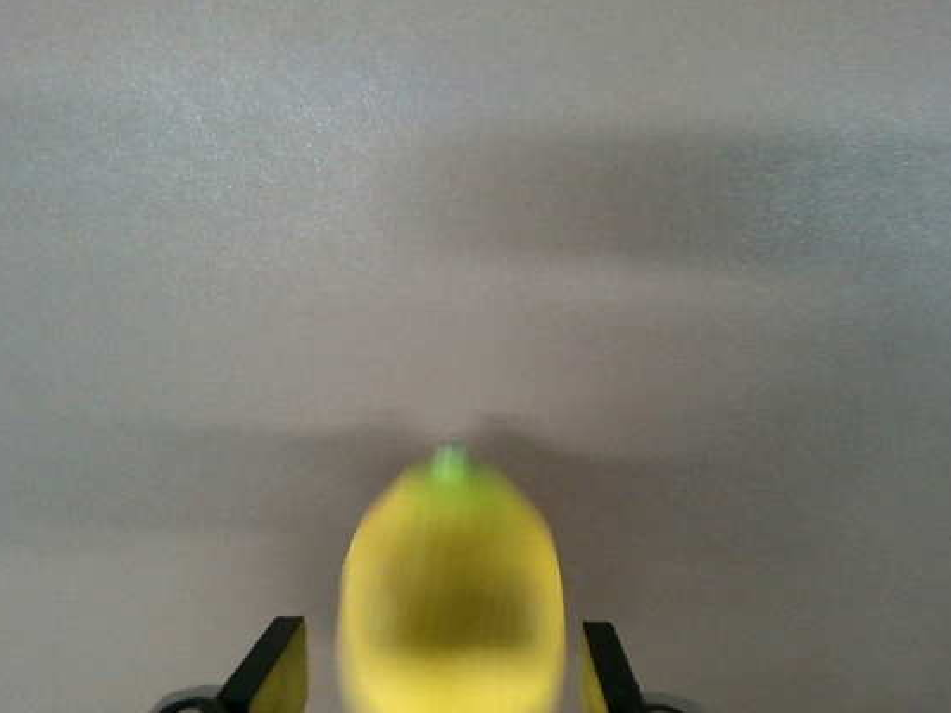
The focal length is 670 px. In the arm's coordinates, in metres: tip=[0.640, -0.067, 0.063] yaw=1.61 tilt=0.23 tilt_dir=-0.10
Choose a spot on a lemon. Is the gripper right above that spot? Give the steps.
Lemon: pixel (451, 617)
Spot straight below the gripper: (443, 669)
Gap right in the image ≈ 0.003 m
Gap up in the image ≈ 0.014 m
Image right, in the arm's axes = (cos(yaw), sin(yaw)) = (cos(1.61), sin(1.61)) = (-0.039, 0.999)
Image up, in the arm's axes = (-sin(yaw), cos(yaw)) = (-0.999, -0.039)
Move = gap right · image right + gap up · image up = 0.003 · (-0.039, 0.999) + 0.014 · (-0.999, -0.039) = (-0.014, 0.002) m
New position = tip + move = (0.640, -0.067) + (-0.014, 0.002) = (0.626, -0.065) m
Distance to move = √((-0.014)² + 0.002²) = 0.014 m
Lined up (within 0.02 m)? 0.014 < 0.02, so yes
